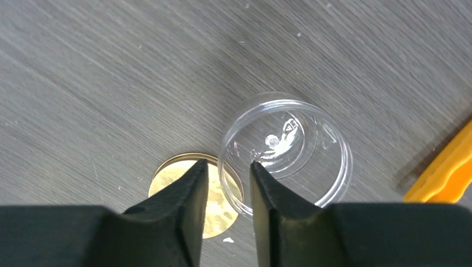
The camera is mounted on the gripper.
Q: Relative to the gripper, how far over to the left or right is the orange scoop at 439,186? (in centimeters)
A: About 16.3 centimeters right, I think.
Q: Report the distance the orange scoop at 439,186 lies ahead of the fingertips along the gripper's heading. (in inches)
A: 0.2 inches ahead.
